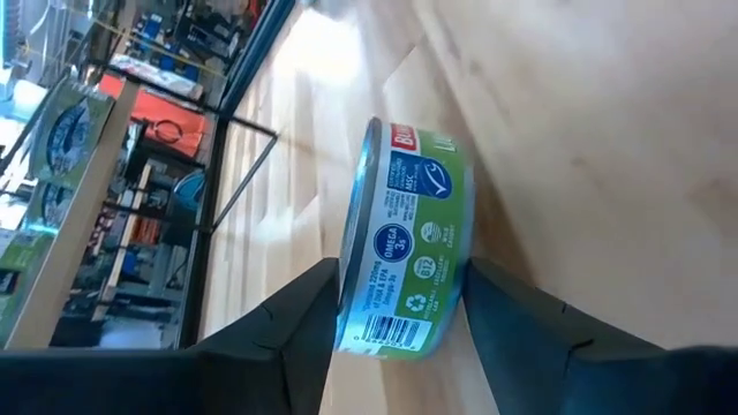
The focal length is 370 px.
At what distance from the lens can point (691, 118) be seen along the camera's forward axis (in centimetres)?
10.4

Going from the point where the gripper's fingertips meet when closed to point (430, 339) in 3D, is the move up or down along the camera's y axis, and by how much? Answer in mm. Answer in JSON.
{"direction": "down", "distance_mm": 19}

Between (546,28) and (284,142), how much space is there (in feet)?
0.932

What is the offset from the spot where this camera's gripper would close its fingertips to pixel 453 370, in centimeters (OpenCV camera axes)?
(2.2, 4.3, 3.4)

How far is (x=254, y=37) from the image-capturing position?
0.600m

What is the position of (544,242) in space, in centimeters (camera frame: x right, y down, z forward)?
(6.0, 1.1, 12.9)

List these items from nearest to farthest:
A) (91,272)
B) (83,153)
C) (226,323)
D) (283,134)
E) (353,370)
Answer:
(353,370), (83,153), (226,323), (283,134), (91,272)

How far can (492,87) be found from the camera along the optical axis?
169 mm

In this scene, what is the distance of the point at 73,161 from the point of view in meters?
0.273

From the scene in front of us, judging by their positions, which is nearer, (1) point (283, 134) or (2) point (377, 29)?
(2) point (377, 29)

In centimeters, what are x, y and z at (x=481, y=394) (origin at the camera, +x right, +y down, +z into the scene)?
(3.9, 6.5, 13.1)

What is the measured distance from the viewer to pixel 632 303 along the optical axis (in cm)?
10.3

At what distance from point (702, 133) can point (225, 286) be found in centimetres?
40.9

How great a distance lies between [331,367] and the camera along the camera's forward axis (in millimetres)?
207

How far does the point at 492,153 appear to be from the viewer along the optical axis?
15.8 cm

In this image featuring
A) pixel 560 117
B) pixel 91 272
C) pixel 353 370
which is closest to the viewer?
pixel 560 117

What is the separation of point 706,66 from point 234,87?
64.5 cm

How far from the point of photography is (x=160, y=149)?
166.84 inches

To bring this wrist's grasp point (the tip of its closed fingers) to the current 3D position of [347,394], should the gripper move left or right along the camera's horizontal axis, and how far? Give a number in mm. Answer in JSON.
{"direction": "left", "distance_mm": 22}

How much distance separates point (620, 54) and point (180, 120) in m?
5.197

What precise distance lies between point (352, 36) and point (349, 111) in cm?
8.3

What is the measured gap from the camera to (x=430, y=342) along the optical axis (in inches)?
4.33

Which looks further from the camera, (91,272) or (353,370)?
(91,272)

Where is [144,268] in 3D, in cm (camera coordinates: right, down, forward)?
(-211.1, 53.2, 344.9)

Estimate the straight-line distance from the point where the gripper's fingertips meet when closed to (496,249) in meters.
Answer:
0.051

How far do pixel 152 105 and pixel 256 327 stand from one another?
5.258m

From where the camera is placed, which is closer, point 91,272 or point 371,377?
point 371,377
